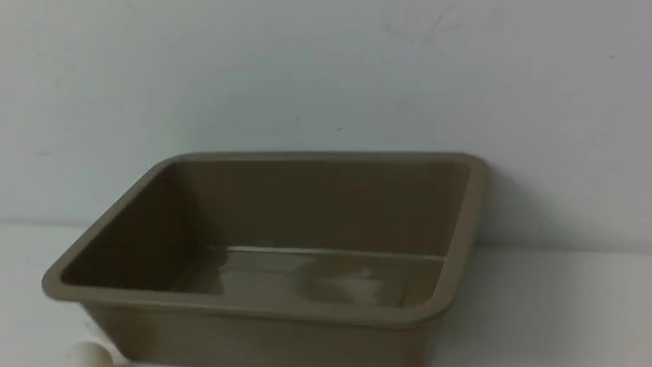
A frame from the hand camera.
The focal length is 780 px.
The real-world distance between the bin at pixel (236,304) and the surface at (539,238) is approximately 30.0 cm.
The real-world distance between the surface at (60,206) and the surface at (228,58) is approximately 28.4 cm.
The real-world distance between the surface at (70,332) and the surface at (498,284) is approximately 36.4 cm.
